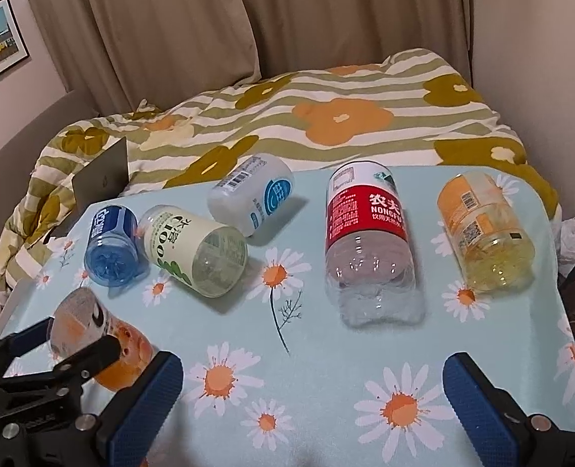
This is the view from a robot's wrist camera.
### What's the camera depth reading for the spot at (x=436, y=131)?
The camera is 0.68 m from the spot at (x=436, y=131).

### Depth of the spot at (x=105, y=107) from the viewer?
Depth: 1.58 m.

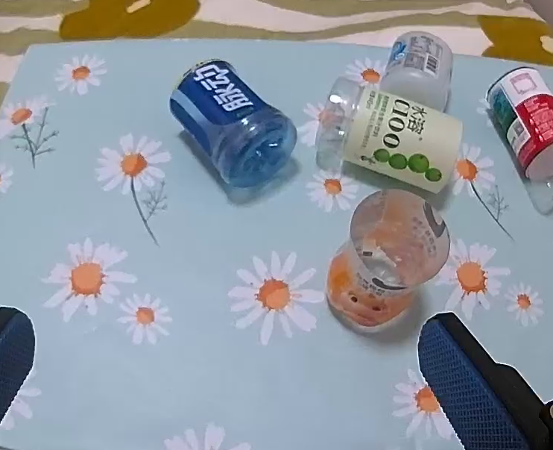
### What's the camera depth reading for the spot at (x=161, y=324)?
The camera is 0.30 m from the spot at (x=161, y=324).

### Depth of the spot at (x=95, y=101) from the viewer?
Depth: 0.39 m.

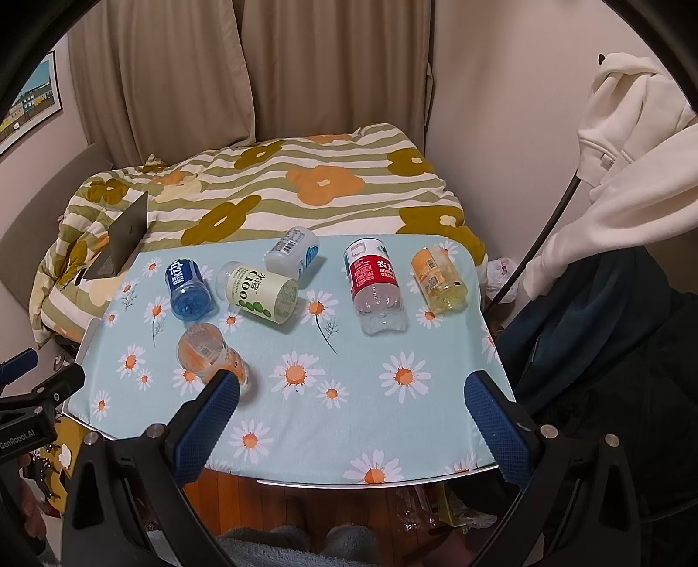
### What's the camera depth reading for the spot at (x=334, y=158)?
The camera is 1.07 m from the spot at (x=334, y=158).

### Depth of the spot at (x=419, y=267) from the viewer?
Depth: 0.38 m.

